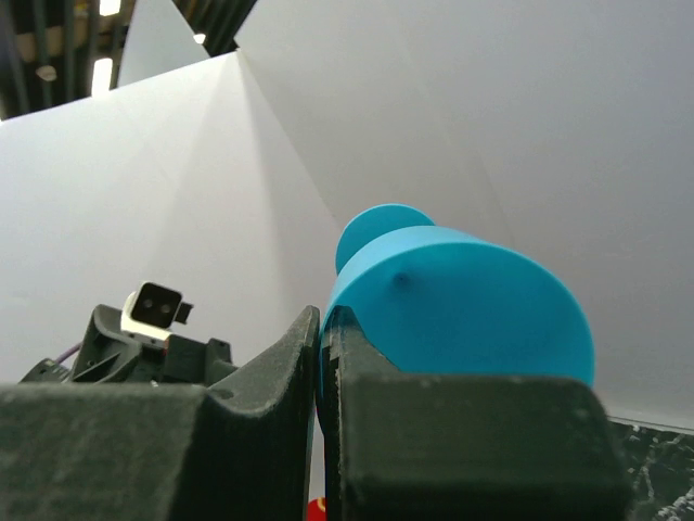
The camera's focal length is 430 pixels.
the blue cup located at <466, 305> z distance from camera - 6.8 inches.
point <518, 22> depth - 22.3 inches.
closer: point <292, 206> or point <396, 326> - Point <396, 326>.
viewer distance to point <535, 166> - 25.3 inches.
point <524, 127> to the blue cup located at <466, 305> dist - 21.6 inches.
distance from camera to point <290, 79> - 36.5 inches.
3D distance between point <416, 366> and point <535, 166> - 22.2 inches.
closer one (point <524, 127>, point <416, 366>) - Point <416, 366>.
